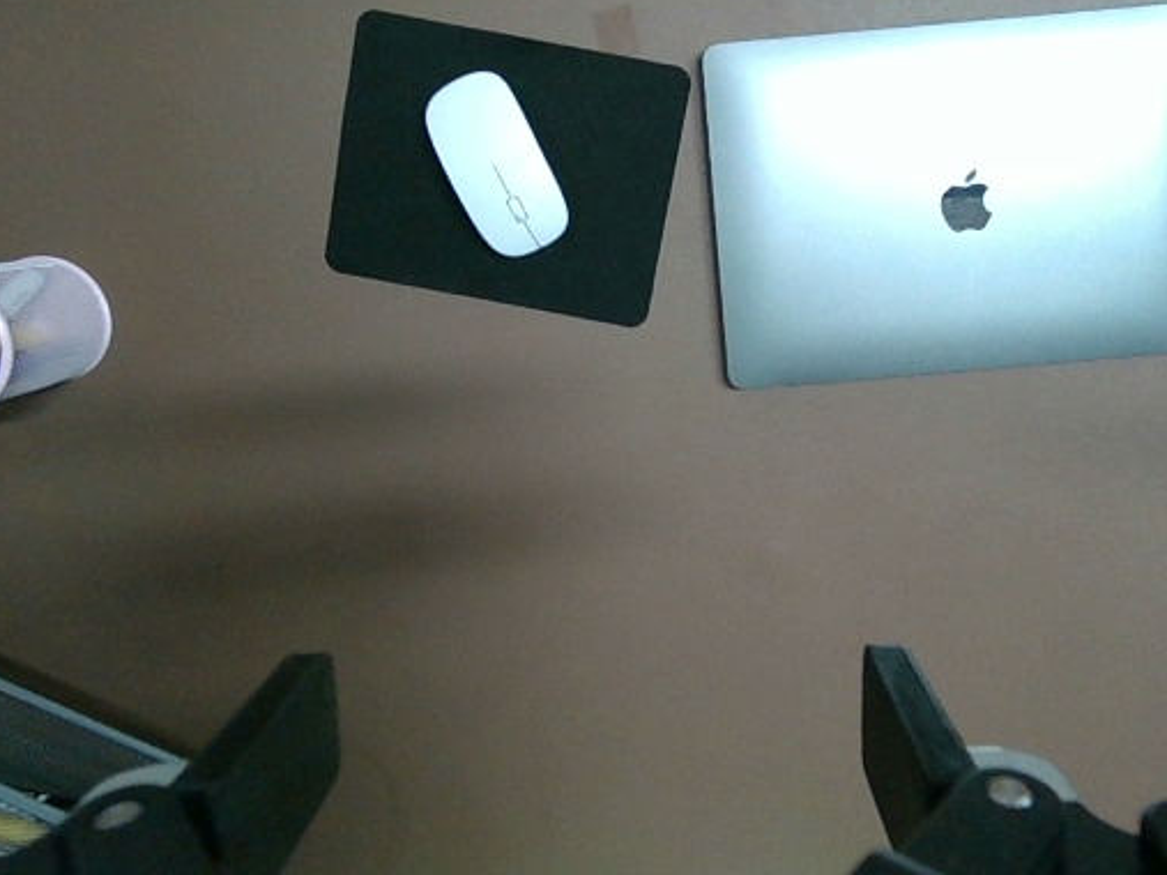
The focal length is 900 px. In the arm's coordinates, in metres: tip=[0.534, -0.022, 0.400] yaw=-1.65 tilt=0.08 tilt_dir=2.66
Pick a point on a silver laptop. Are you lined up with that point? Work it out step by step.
Silver laptop: at (954, 196)
Going straight down, the gripper lands at: (664, 330)
Offset right in the picture ≈ 0.177 m
Offset up in the picture ≈ 0.080 m
Picture right, in the arm's axes = (cos(yaw), sin(yaw)) = (cos(-1.65), sin(-1.65)) = (-0.079, -0.997)
Picture up, in the arm's axes = (-sin(yaw), cos(yaw)) = (0.997, -0.079)
Move = offset right × picture right + offset up × picture up = 0.177 × (-0.079, -0.997) + 0.080 × (0.997, -0.079) = (0.066, -0.183) m
Goal = tip + move = (0.534, -0.022) + (0.066, -0.183) = (0.600, -0.205) m
Distance to move = √(0.066² + (-0.183)²) = 0.195 m
Lined up (within 0.02 m)? 0.195 ≥ 0.02, so no
